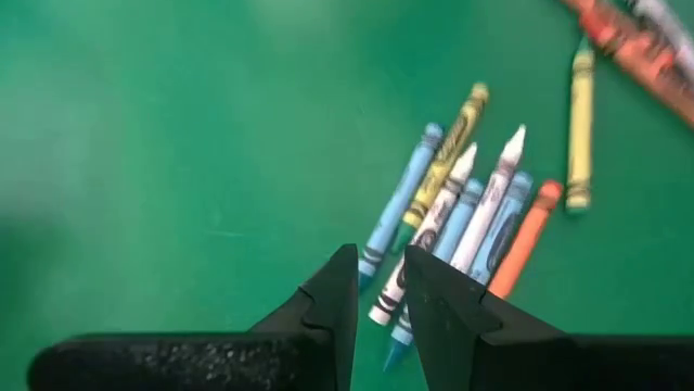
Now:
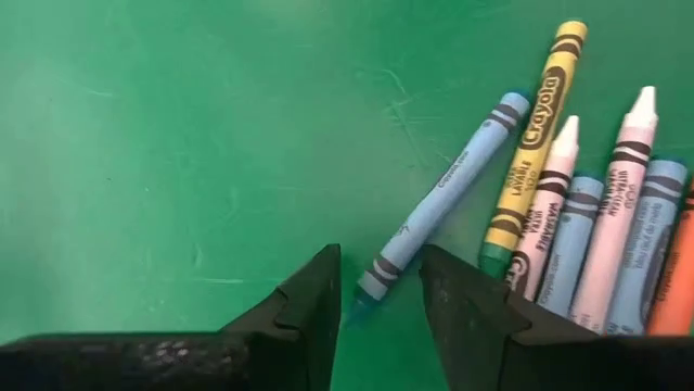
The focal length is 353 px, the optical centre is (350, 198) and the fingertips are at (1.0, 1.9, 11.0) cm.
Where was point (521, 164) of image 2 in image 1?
[431, 174]
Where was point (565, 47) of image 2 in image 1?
[471, 104]
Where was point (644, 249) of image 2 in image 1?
[496, 226]
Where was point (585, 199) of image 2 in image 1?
[469, 196]
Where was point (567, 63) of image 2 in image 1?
[471, 114]
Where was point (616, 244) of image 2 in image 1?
[483, 223]
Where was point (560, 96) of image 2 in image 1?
[462, 134]
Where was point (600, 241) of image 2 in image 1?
[473, 221]
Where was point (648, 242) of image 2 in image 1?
[499, 223]
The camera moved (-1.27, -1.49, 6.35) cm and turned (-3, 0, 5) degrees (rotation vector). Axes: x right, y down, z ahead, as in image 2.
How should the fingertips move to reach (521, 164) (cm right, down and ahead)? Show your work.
In image 1: (431, 174)
Lens distortion: small
With the camera's turn undone = (431, 174) rotated by (3, 0, -5) degrees = (428, 148)
Parallax in x = 428 - 521 = -93 px
Pixels from centre = 428 - 350 = 78 px
Depth = (focal length * move right - pixels from centre * move ahead) / parallax = (353 * (-1.27) - 78 * 6.35) / (-93) = (-448.31 - 495.3) / (-93) = -943.61 / (-93) = 10.1 cm
Right of the camera = (x - centre x) * depth / focal length = (521 - 350) * 10.1 / 353 = 4.9 cm
Down from the camera = (y - centre y) * depth / focal length = (164 - 198) * 10.1 / 353 = -1.0 cm
Offset = (right, down, depth) - fingertips = (4.9, -1.0, 10.1) - (1.0, 1.9, 11.0) = (3.9, -2.9, -0.9) cm
Between the fingers? no
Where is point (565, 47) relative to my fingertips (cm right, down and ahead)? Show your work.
In image 1: (471, 104)
Lens distortion: small
With the camera's turn undone = (471, 104) rotated by (3, 0, -5) degrees = (463, 73)
Parallax in x = 463 - 565 = -102 px
Pixels from centre = 463 - 350 = 113 px
Depth = (focal length * move right - pixels from centre * move ahead) / parallax = (353 * (-1.27) - 113 * 6.35) / (-102) = (-448.31 - 717.55) / (-102) = -1165.86 / (-102) = 11.4 cm
Right of the camera = (x - centre x) * depth / focal length = (565 - 350) * 11.4 / 353 = 6.9 cm
Down from the camera = (y - centre y) * depth / focal length = (47 - 198) * 11.4 / 353 = -4.9 cm
Offset = (right, down, depth) - fingertips = (6.9, -4.9, 11.4) - (1.0, 1.9, 11.0) = (5.9, -6.8, 0.4) cm
Between the fingers? no
